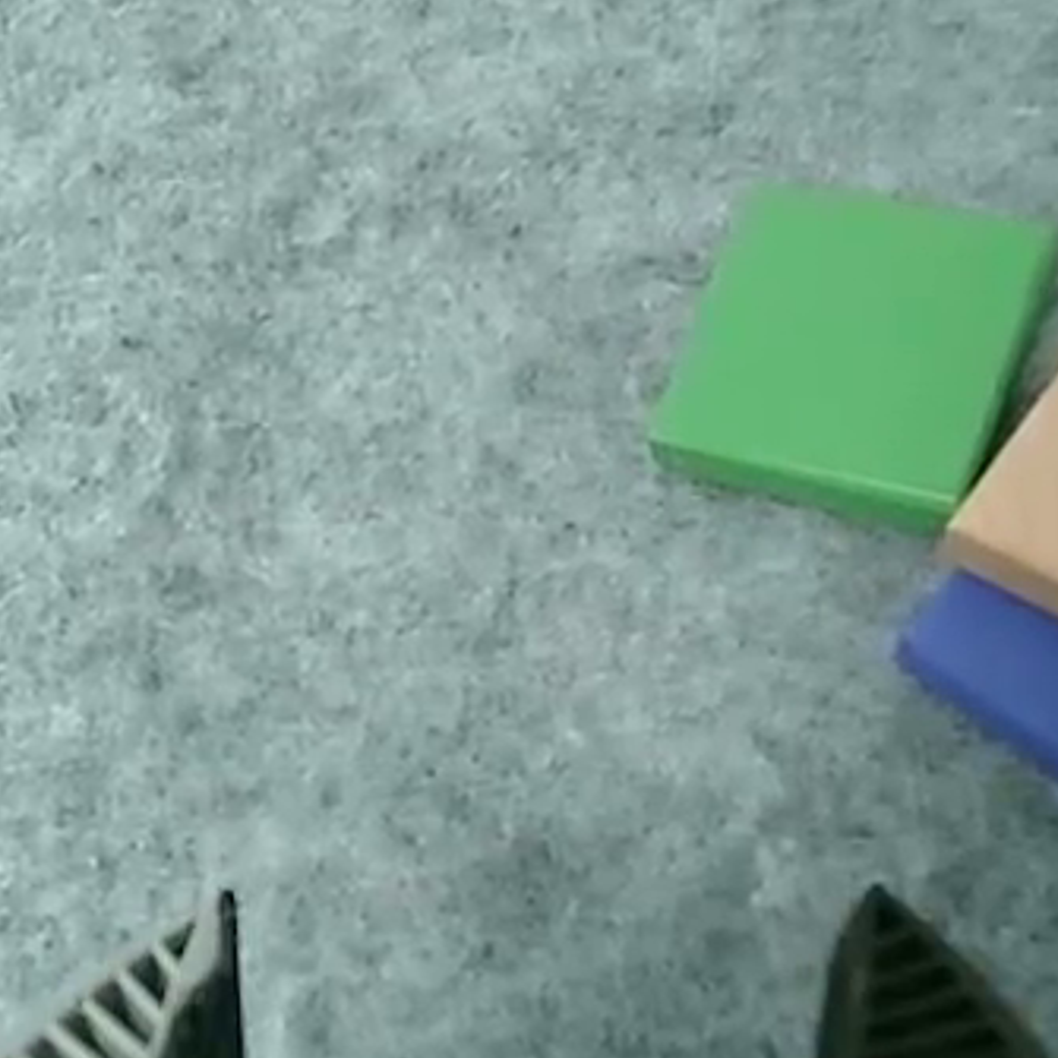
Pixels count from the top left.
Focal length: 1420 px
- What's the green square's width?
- 3.6 cm
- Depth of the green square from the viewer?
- 16.3 cm
